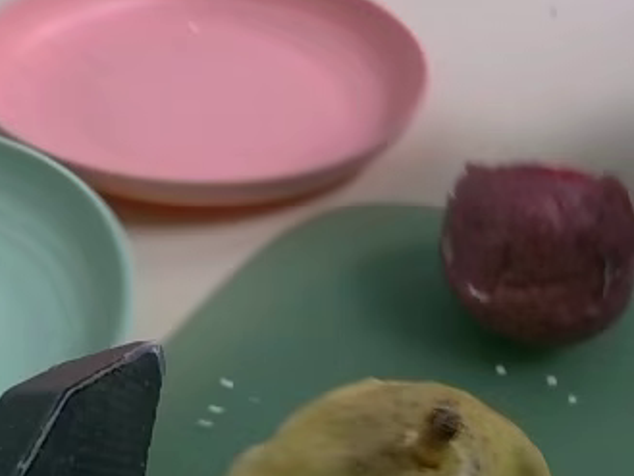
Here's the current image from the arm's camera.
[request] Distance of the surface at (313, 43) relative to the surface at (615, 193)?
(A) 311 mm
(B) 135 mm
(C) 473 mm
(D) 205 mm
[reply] D
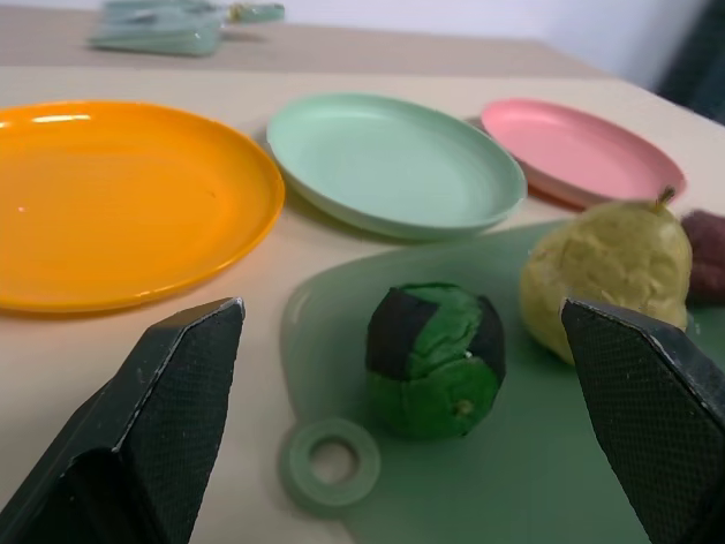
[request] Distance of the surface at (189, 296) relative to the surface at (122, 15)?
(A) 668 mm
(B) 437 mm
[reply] B
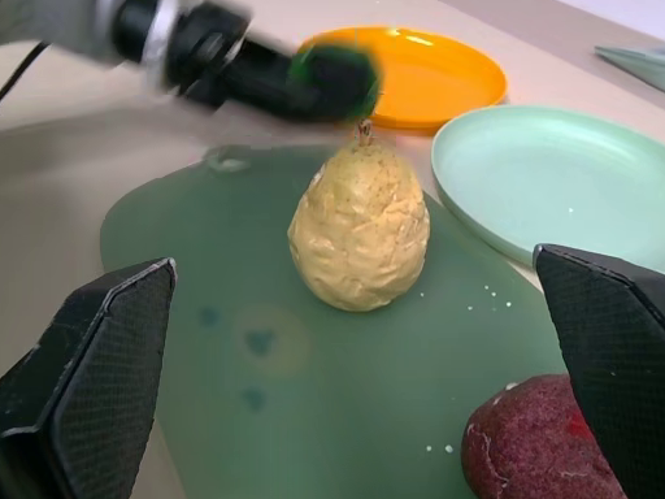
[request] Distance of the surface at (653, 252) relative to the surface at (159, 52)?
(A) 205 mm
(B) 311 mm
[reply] B
